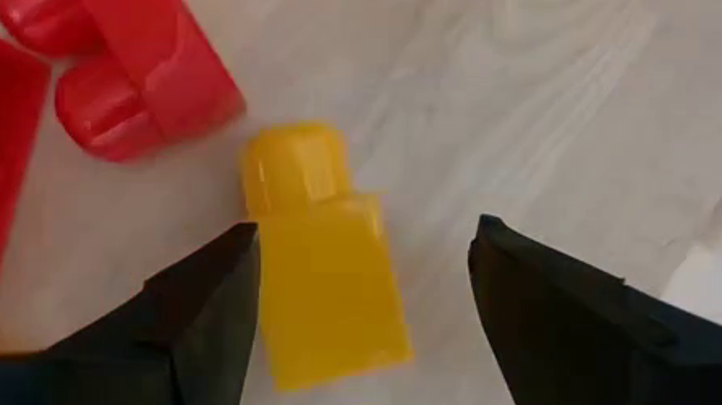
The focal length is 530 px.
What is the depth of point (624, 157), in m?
0.161
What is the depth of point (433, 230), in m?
0.151
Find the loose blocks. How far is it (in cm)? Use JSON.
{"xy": [311, 255], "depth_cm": 11.5}
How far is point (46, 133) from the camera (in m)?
0.142
